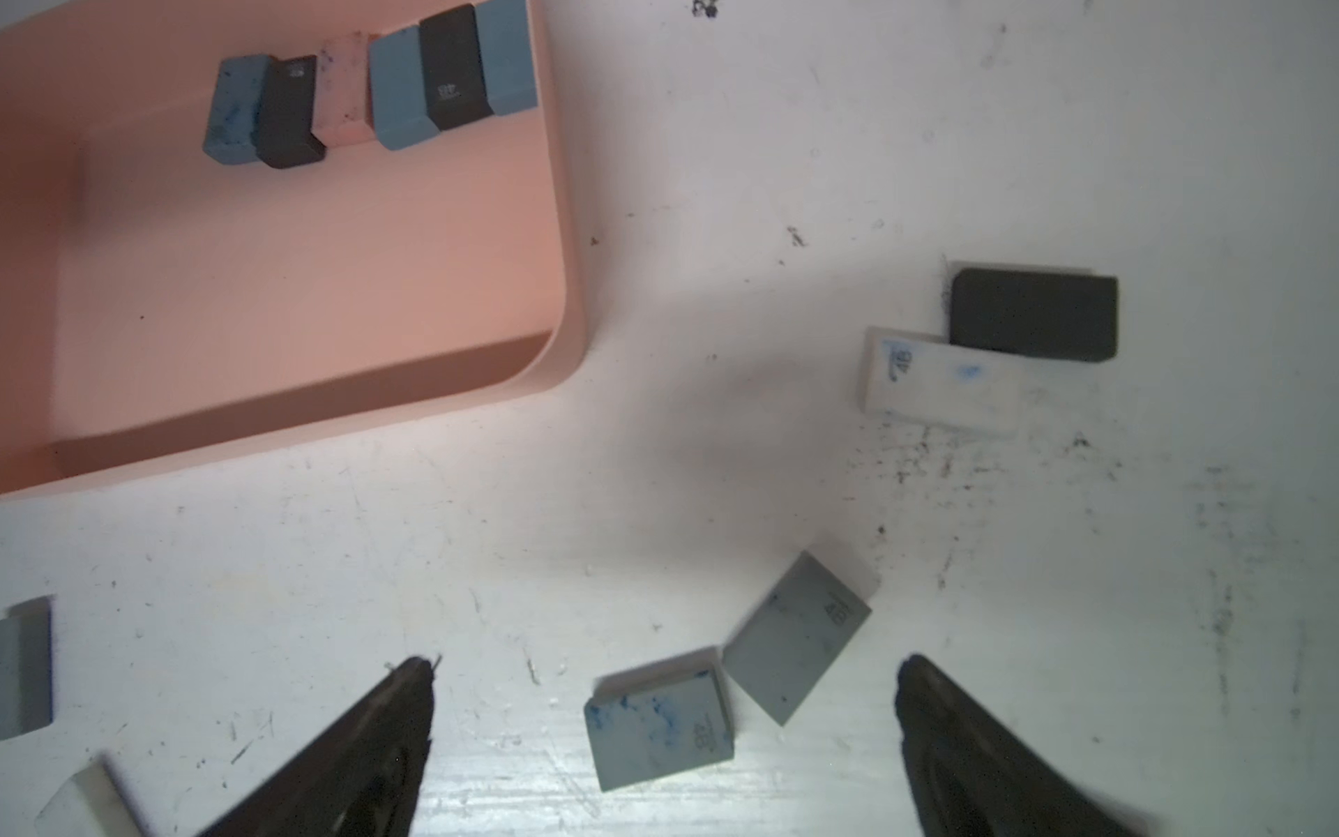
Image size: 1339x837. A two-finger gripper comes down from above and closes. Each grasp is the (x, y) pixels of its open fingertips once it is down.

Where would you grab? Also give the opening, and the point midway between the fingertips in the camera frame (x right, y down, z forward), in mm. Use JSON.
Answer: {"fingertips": [[735, 577], [853, 689]], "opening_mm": 48, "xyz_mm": [42, 66, 154]}

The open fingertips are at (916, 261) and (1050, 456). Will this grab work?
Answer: No

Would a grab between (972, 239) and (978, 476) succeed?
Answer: Yes

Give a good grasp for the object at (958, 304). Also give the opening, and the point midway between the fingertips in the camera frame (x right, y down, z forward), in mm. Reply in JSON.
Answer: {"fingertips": [[972, 471], [987, 243]], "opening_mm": 73, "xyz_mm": [105, -19, 157]}

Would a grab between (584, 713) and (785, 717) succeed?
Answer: No

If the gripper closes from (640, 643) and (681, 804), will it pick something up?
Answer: Yes

